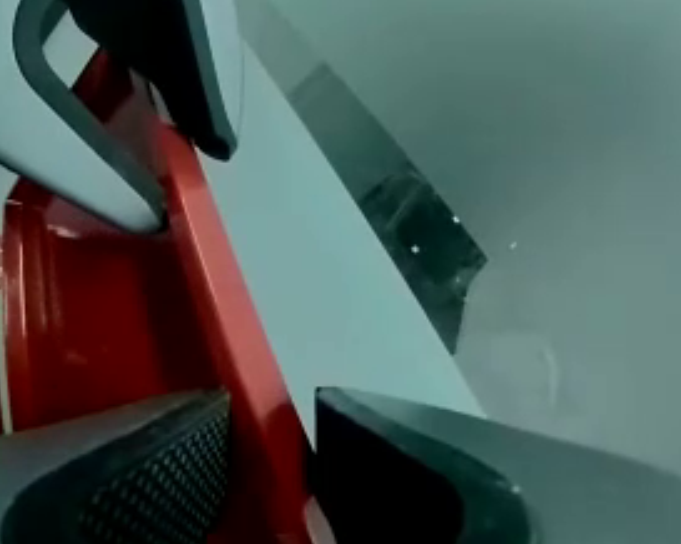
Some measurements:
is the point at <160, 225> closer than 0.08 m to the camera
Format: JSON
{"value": false}
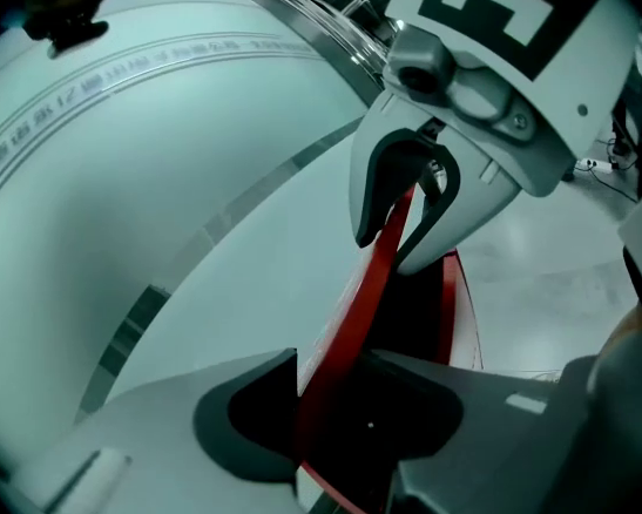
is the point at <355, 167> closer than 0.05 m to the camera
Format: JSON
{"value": false}
